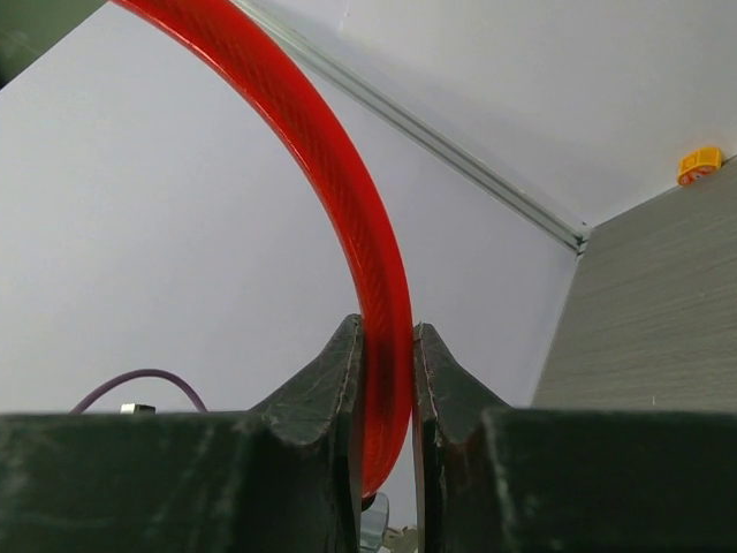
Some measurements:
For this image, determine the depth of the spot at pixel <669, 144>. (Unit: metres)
0.723

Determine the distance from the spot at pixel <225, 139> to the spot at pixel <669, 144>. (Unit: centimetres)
70.4

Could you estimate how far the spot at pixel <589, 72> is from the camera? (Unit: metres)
0.697

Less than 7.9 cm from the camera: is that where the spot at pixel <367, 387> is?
no

